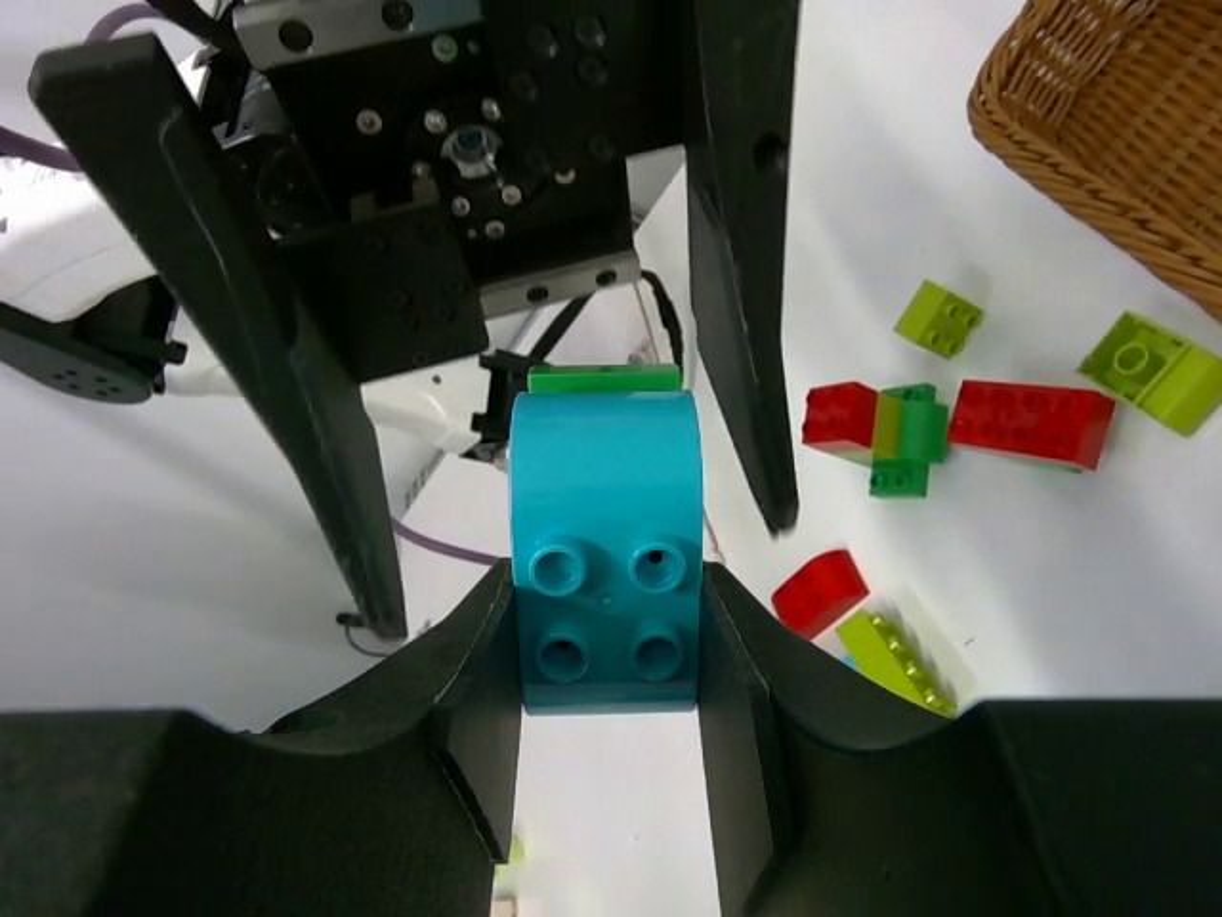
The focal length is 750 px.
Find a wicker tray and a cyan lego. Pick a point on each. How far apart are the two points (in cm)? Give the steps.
Wicker tray: at (1096, 96), depth ≈ 36.2 cm
Cyan lego: at (604, 467), depth ≈ 12.3 cm
Gap across the image ≈ 29.5 cm
Depth gap = 36.2 − 12.3 = 23.9 cm
Total distance = √(gap across the image² + depth gap²) = √(29.5² + 23.9²) = 38.0 cm
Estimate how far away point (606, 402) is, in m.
0.134
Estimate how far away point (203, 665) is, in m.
1.465
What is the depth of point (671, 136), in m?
0.174
